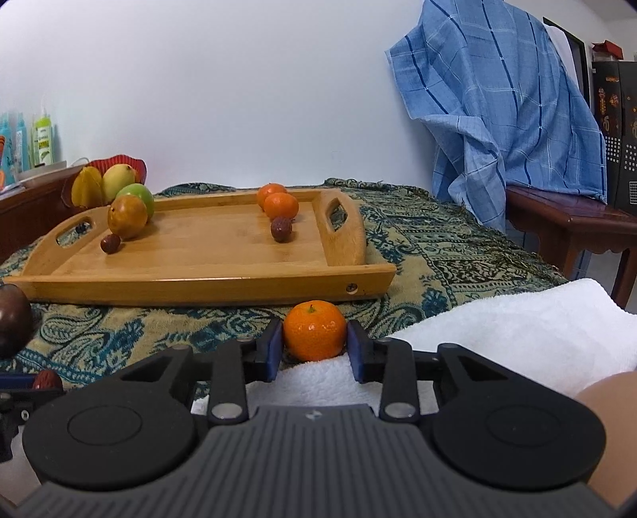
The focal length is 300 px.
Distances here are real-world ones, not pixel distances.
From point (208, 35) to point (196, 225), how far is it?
63.7cm

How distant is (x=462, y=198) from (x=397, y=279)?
469 mm

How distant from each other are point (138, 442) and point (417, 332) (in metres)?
0.15

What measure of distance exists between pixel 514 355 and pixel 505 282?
118 mm

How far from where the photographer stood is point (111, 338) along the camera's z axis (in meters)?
0.17

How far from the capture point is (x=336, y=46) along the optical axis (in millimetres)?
652

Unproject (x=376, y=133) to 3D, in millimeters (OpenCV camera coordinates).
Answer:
(164, -331, 753)

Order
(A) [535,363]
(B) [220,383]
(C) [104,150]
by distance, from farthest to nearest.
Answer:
(C) [104,150], (A) [535,363], (B) [220,383]

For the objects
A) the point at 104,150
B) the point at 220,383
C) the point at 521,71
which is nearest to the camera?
the point at 220,383

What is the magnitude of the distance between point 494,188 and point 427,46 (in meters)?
0.44

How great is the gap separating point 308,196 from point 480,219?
15.42 inches

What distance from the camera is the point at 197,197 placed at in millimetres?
414

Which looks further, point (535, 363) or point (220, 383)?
point (535, 363)

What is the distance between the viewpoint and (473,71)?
542mm

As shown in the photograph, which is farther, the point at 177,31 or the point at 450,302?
the point at 177,31

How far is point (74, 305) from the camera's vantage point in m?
0.20

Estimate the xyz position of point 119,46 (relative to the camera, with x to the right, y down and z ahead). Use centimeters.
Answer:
(-58.8, -62.2, 57.3)

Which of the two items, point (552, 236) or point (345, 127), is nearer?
point (552, 236)

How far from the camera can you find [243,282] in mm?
196

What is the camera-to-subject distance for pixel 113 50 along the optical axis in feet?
1.88

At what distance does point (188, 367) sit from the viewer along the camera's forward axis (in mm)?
81

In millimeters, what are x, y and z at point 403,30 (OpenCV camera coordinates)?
(249, -634, 635)

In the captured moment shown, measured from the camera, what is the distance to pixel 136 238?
314 mm
